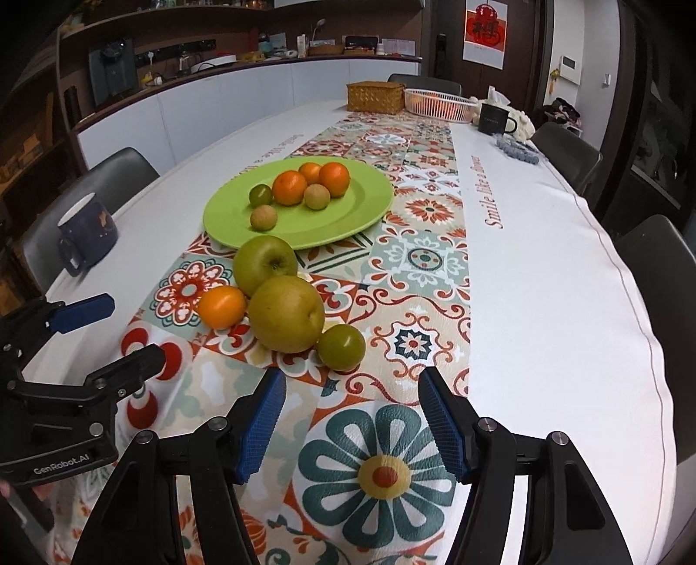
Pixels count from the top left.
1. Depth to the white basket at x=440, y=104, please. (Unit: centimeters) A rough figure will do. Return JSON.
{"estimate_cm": 63}
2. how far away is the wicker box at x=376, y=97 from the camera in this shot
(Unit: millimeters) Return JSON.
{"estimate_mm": 650}
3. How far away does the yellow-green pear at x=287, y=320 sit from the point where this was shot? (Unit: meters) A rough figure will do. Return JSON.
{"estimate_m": 0.15}
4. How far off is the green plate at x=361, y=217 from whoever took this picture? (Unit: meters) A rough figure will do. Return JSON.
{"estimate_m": 0.25}
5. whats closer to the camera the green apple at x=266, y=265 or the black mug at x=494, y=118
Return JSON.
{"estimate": "green apple"}
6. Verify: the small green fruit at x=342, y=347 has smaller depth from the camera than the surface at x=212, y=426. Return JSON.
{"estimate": false}
